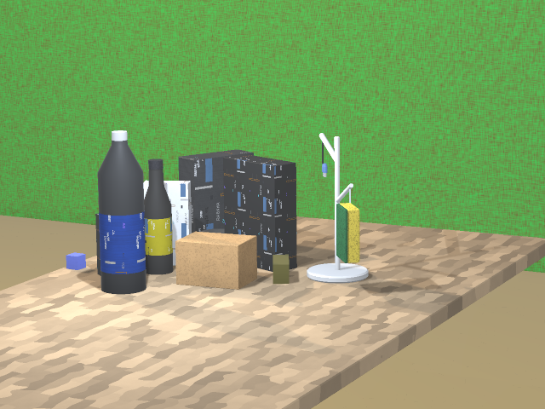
Input: how much behind the bottle at pixel <122, 220> is the point at <231, 144>
(Unit: metres) Tell me briefly.
Output: Roughly 3.77 m.
Input: The point at <464, 401> vs the block at pixel <281, 268>, which is nearer the lens? Tell me briefly.
Output: The block at pixel <281, 268> is closest.
Input: What distance separates the box at pixel <262, 204> from the camera (metres)? Tell me briefly.
Output: Looks like 3.36 m.
Input: I want to know how far the point at <331, 276> is from the camera. (Unit: metres) Tell me briefly.
Output: Approximately 3.26 m.
Input: Please tell me the depth of the point at <282, 227> as seen from the camera. (Unit: metres) Tell me briefly.
Output: Depth: 3.36 m.
